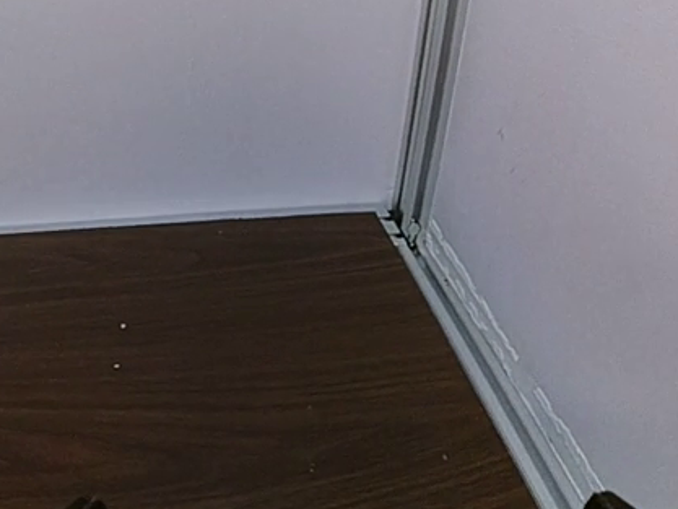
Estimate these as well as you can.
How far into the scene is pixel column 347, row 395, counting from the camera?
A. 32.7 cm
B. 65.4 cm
A
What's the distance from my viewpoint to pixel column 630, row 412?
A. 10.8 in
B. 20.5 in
A
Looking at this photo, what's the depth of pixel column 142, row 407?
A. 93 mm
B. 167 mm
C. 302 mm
C
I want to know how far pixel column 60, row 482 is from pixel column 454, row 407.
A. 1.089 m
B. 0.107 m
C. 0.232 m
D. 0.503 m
C
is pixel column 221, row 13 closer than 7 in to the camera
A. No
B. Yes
A
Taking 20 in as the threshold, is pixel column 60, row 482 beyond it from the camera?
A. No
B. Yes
A
